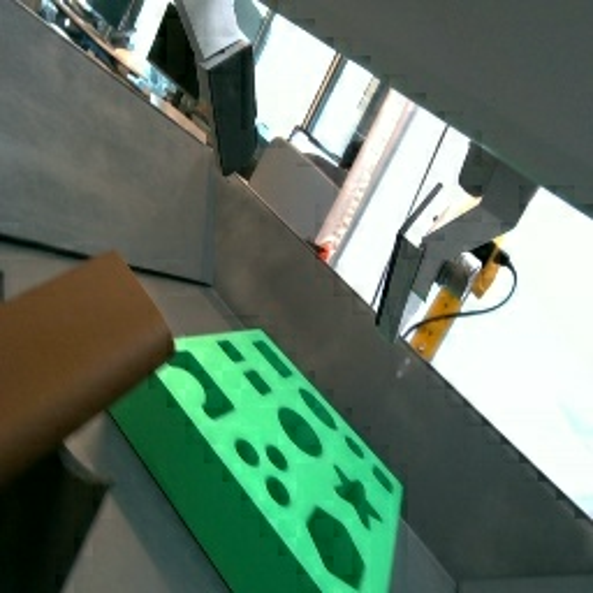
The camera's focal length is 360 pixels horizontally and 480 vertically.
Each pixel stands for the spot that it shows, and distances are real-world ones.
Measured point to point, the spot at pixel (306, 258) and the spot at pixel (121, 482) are 41.1 cm apart.
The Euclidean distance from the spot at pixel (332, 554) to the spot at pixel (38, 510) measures 21.2 cm.
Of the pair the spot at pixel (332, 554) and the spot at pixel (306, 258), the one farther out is the spot at pixel (306, 258).
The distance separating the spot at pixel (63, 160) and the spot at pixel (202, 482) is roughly 33.8 cm.
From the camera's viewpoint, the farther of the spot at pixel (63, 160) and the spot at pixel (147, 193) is the spot at pixel (147, 193).
